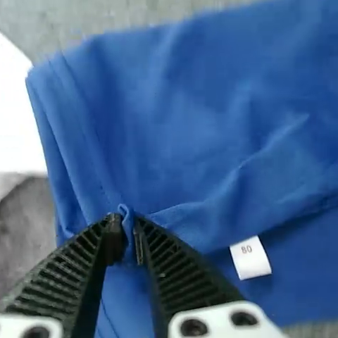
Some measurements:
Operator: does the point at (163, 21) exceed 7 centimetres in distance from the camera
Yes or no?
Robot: Yes
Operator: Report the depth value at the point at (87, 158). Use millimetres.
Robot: 144 millimetres
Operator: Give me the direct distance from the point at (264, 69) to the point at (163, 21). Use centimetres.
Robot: 6 centimetres
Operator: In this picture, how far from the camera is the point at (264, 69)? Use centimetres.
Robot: 16 centimetres
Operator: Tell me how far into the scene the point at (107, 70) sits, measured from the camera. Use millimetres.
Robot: 153 millimetres
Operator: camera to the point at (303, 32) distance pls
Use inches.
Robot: 6 inches
